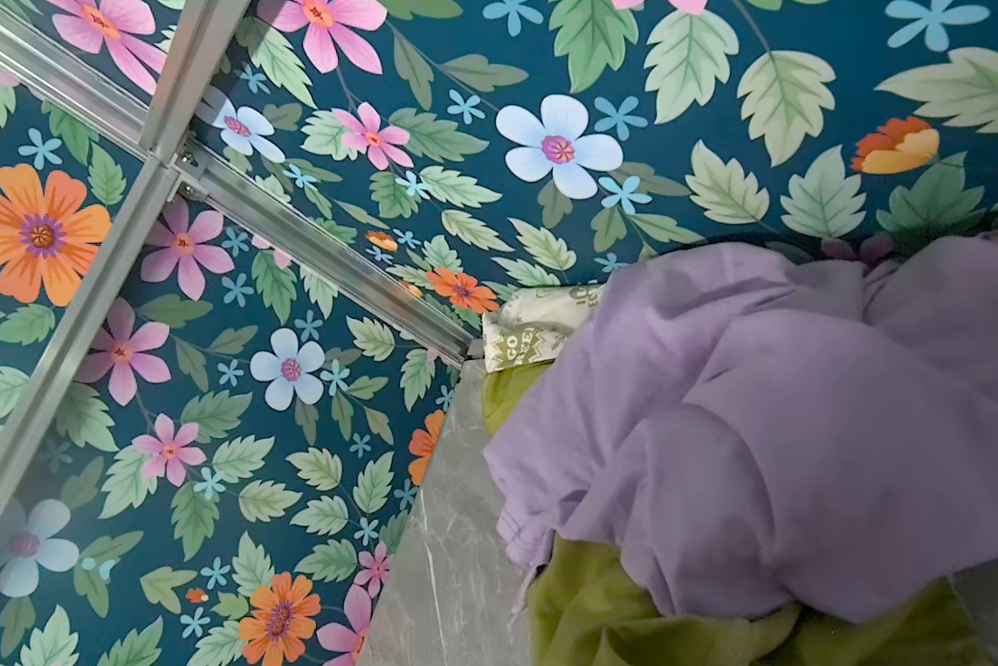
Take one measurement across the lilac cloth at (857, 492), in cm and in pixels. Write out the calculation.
Actual size ≈ 18.3 cm
Opposite edges: (852, 262), (860, 622)
Size in the image = √((860 − 852)² + (622 − 262)²) = 360 px
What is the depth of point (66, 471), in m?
0.575
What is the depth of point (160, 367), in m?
0.618
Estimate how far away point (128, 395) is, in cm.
60.2
